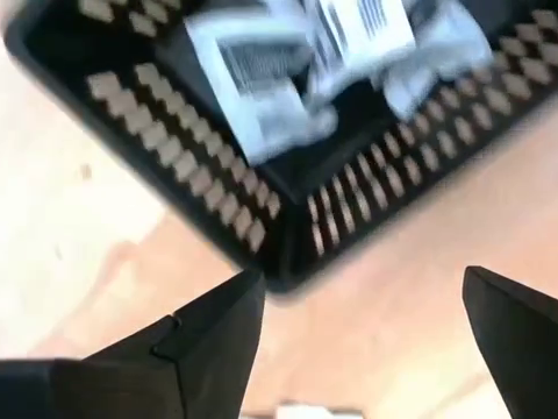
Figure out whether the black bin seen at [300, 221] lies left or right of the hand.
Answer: Confirmed: left.
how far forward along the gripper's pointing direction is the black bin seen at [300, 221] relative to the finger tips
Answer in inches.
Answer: 1.8 inches along the approach axis.
